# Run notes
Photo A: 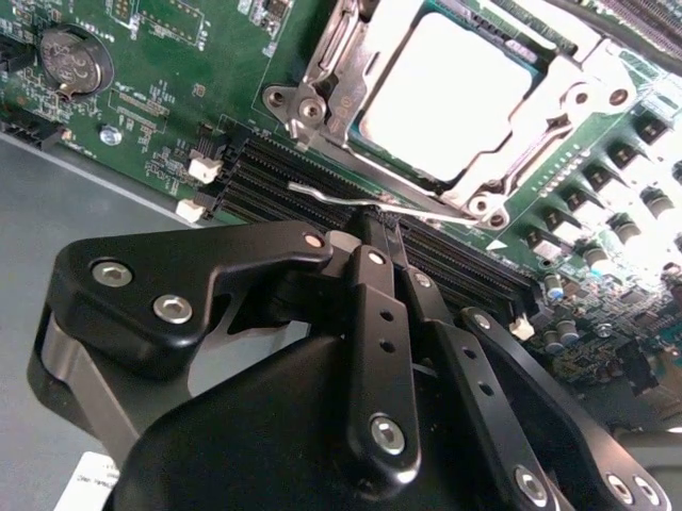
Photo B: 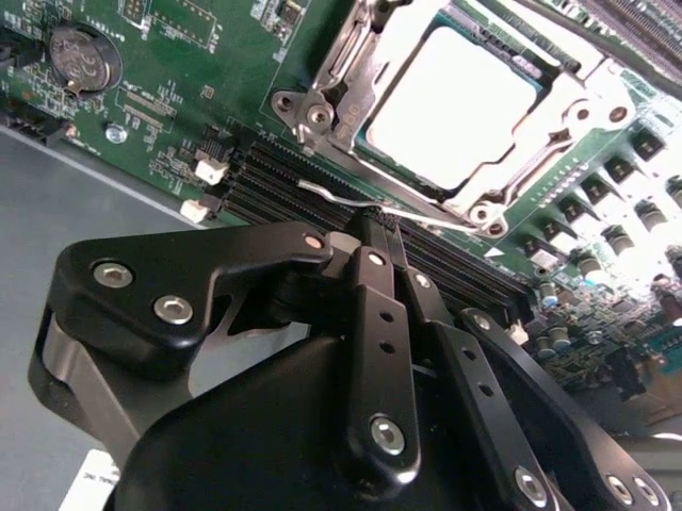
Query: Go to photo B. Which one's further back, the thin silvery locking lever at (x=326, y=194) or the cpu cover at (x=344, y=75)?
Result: the thin silvery locking lever
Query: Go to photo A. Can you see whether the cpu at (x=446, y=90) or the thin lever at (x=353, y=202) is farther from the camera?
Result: the thin lever
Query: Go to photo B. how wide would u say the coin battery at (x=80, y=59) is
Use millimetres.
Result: approximately 23 mm
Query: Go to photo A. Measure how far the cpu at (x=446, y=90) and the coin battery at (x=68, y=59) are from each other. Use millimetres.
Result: approximately 125 mm
